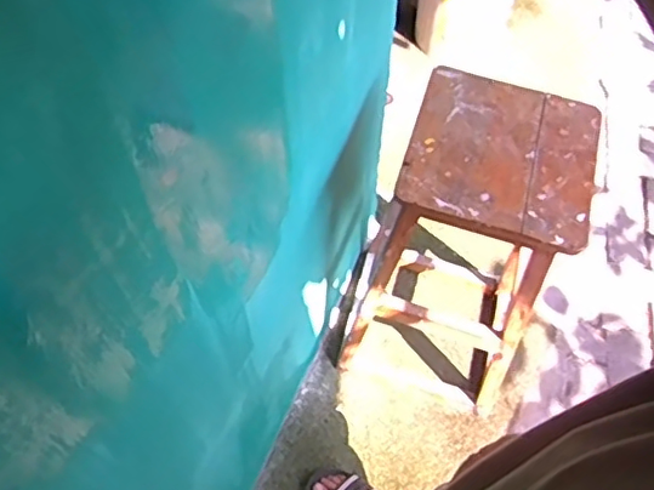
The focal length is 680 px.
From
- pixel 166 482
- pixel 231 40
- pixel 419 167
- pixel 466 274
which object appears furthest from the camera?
pixel 466 274

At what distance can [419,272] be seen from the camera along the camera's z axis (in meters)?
1.785

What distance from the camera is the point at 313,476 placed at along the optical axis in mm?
1535

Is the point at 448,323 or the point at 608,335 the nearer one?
the point at 448,323

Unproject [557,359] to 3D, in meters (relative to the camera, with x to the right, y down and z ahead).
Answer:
(0.590, 0.293, 1.733)

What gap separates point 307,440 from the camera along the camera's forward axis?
1.576m

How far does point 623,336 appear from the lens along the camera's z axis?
1773mm

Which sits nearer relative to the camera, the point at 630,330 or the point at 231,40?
the point at 231,40

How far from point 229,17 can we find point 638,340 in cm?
152.1

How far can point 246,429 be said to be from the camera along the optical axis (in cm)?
129.3

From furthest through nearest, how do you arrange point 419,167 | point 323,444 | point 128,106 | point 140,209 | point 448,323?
point 323,444 → point 448,323 → point 419,167 → point 140,209 → point 128,106

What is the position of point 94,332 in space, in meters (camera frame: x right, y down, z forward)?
(-0.207, 0.078, 0.604)

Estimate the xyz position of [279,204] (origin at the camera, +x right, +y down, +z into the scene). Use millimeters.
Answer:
(-68, -59, 978)

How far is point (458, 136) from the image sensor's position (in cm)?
110.9

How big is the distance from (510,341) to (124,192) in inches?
37.56

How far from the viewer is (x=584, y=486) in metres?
0.316

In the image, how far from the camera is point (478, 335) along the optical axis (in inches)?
53.37

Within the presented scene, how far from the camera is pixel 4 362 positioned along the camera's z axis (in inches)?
19.64

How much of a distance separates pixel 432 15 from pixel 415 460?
141.3 cm

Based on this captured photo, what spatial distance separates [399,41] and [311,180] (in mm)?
1312

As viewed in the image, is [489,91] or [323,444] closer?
[489,91]

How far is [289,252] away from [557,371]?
3.009ft

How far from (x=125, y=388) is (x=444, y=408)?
1078mm
